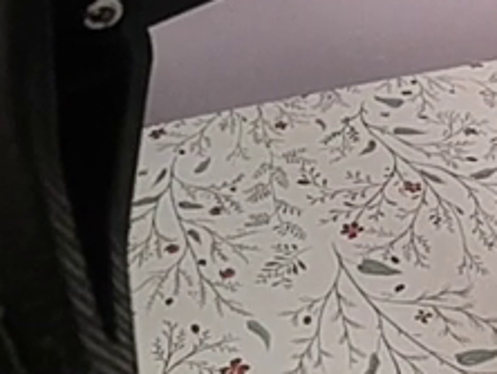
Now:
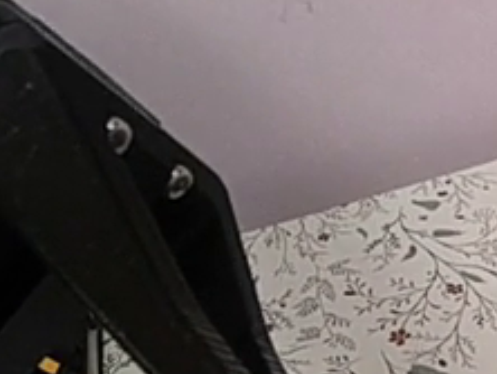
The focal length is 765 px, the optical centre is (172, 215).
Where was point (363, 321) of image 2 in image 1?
[315, 211]
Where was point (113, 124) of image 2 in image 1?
moved
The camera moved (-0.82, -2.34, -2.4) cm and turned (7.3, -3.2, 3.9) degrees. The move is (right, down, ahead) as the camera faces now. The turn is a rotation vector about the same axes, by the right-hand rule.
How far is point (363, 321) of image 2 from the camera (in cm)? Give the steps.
Match in image 1: (315, 211)
Lens distortion: too large to triangulate
Estimated depth: about 62.5 cm
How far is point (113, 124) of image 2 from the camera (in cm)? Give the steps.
Match in image 1: it moved, so can't triangulate
Estimated depth: about 12.4 cm
